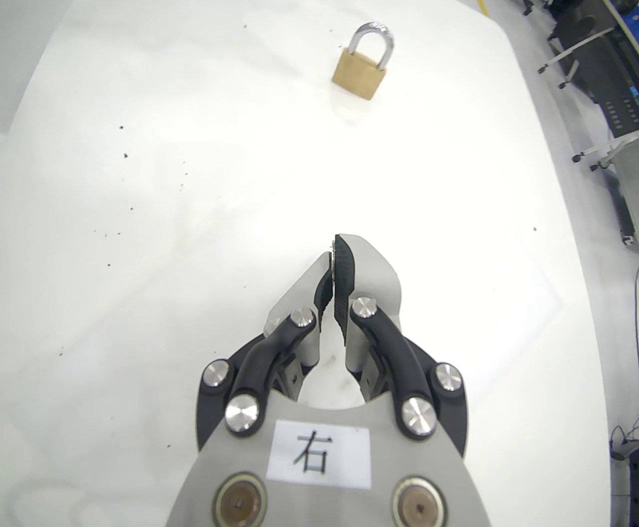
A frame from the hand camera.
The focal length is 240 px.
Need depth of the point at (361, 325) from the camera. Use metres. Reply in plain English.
The camera is separated from the point at (361, 325) by 0.082 metres.

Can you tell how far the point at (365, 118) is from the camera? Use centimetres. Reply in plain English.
Looking through the camera, the point at (365, 118) is about 24.0 centimetres away.

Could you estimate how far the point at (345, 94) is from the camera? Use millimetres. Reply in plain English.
The point at (345, 94) sits 240 millimetres from the camera.

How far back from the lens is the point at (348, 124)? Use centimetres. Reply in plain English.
The distance between the lens and the point at (348, 124) is 23.1 centimetres.

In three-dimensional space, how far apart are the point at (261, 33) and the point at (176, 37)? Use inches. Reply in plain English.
The straight-line distance between the point at (261, 33) and the point at (176, 37) is 3.2 inches.

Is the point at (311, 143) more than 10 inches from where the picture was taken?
no

